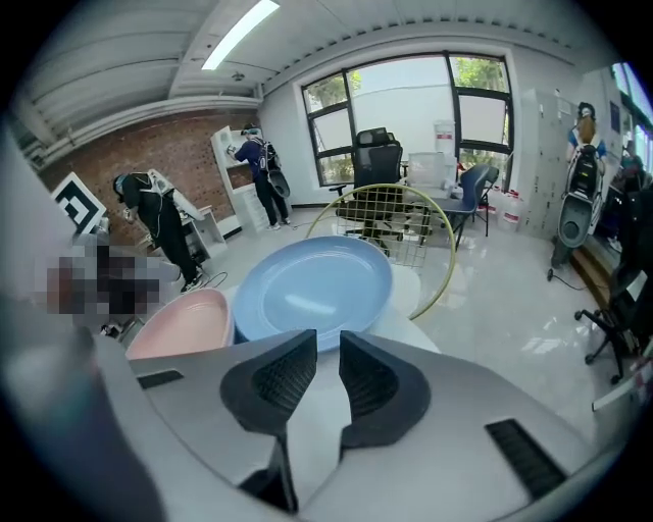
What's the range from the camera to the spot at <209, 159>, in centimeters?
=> The spot at <209, 159> sits about 210.2 centimeters away.
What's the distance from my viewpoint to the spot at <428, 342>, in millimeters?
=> Its depth is about 144 millimeters.
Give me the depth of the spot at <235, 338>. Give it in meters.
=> The depth is 0.167 meters.
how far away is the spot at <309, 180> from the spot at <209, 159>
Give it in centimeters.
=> Around 198.0 centimeters.
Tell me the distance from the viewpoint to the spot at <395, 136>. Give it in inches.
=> I'd say 78.5 inches.
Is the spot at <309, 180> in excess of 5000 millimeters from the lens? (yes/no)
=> No.
